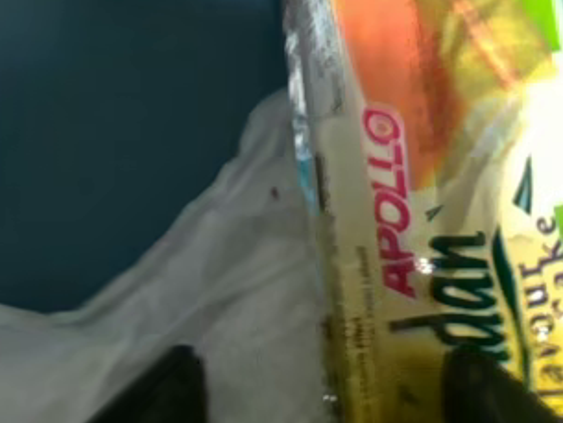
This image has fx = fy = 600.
What's the depth of the point at [412, 93] in this frame?
=> Approx. 3.7 in
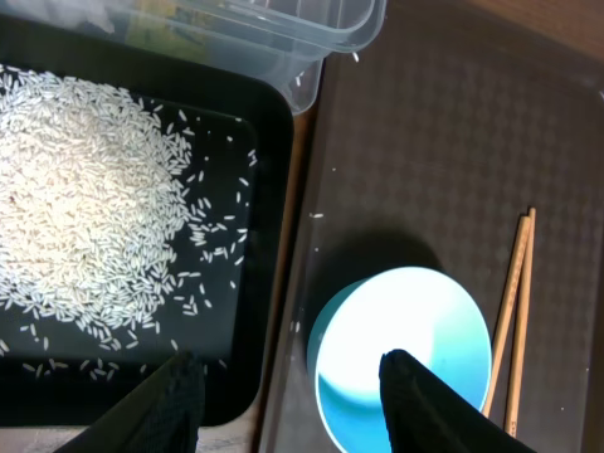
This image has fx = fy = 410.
What's the depth of the point at [22, 77] in this frame?
=> Approx. 8.6 in
